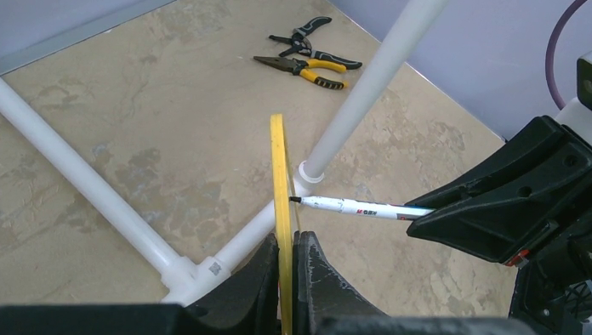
> What's the front-to-back distance from the surface at 448,297 to the surface at 341,40, relative to the camera?
Options: 13 in | 9 in
9 in
> Measure how far the surface at 448,297 and the surface at 506,203 are from each other.
Options: 26 in | 18 in | 12 in | 8 in
12 in
> camera distance: the surface at 128,259 less than the surface at 506,203?
Options: No | Yes
No
